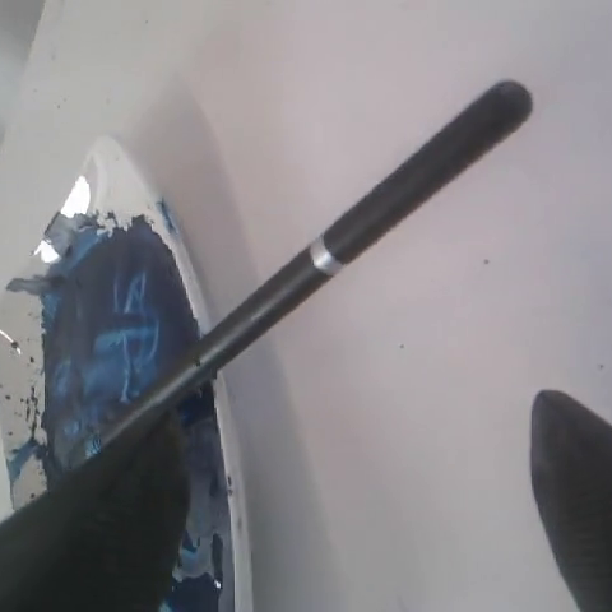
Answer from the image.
Say how far the tool tip is from the brush handle near (241, 328). I need it in centimetres. A rough figure will do. Answer in JSON.
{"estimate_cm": 7}
